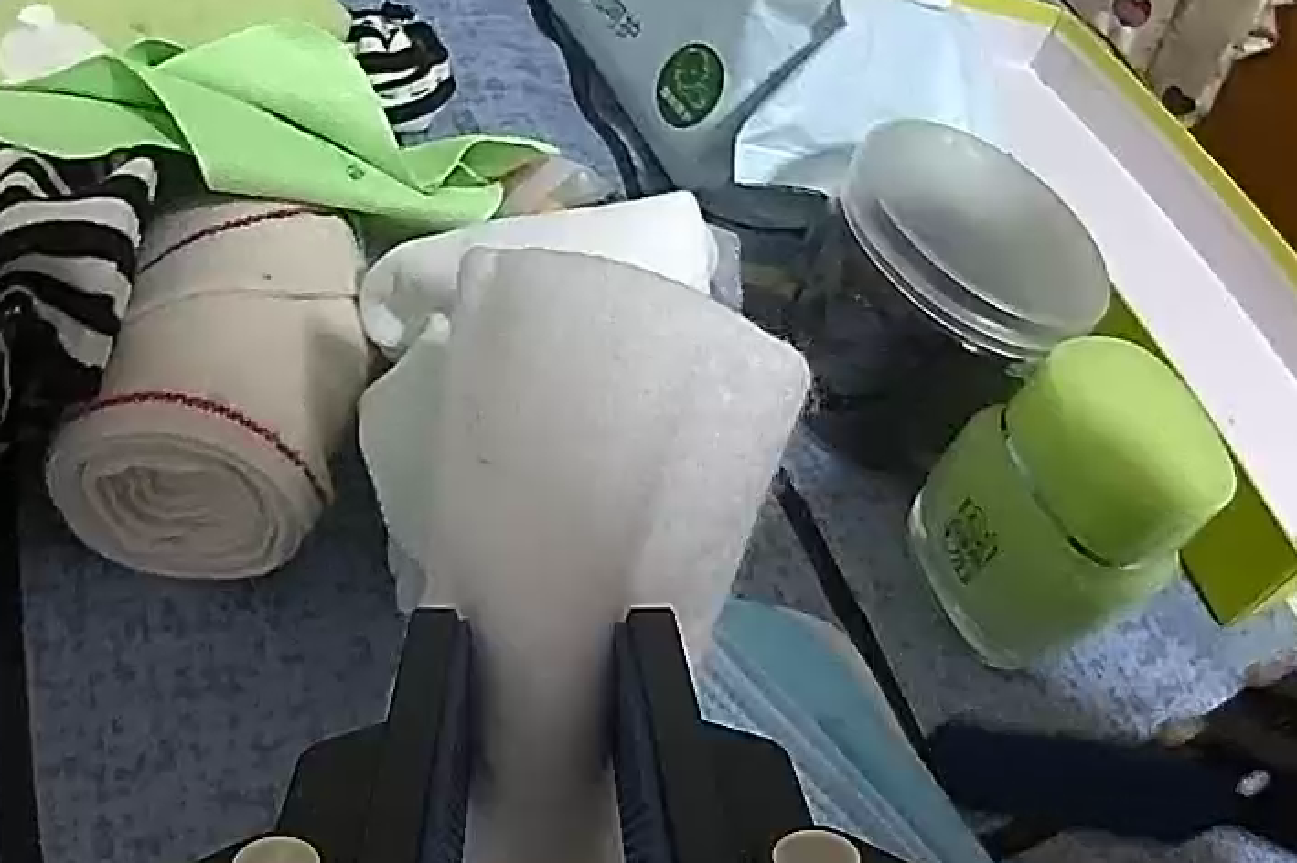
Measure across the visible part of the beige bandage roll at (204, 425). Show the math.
Actual size ~ 6.6 cm
Edges: (162, 576), (267, 203)
Size in pixels = sqrt((267 - 162)**2 + (576 - 203)**2) = 387 px
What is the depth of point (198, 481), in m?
0.166
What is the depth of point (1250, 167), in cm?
102.8
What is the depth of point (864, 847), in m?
0.078
